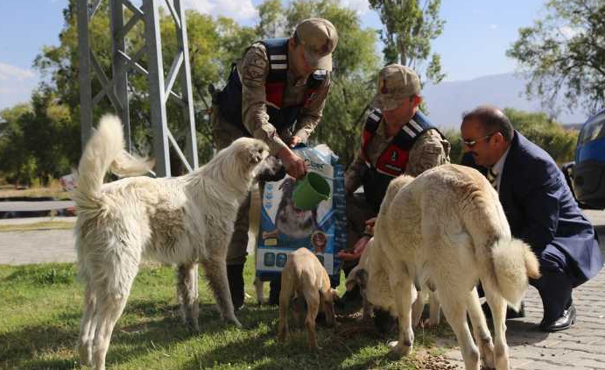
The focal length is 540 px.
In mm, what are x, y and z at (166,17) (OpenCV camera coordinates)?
(-8844, -10927, 34903)

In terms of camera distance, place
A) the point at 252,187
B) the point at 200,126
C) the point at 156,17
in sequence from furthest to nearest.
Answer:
the point at 200,126 → the point at 156,17 → the point at 252,187

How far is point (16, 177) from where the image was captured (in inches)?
2211

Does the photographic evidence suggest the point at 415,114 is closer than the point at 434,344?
No

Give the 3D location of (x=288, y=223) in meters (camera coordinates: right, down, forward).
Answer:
(-0.15, 0.40, 5.58)

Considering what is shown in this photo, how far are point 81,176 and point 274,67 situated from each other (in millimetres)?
2350

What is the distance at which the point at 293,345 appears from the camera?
4.42 m

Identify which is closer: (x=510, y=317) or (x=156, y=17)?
(x=510, y=317)

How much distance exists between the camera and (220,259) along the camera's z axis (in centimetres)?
532

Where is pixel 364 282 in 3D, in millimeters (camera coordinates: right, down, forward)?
(532, 836, 4581)

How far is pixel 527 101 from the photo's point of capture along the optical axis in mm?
33594

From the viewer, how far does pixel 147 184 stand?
15.3 ft

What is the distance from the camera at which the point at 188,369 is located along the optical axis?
4.01 m

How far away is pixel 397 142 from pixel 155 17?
4.33 metres

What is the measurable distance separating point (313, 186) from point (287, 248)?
2.32 feet

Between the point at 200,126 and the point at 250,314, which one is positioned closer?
the point at 250,314

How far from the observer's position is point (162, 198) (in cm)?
474

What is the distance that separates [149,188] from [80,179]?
0.67 metres

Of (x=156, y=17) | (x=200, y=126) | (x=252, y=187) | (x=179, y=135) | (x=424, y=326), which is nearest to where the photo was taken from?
(x=424, y=326)

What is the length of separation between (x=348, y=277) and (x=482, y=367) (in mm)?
1474

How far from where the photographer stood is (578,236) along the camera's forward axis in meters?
4.82

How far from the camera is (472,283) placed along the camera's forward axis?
3.28 m

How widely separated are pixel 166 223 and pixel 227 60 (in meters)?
32.4
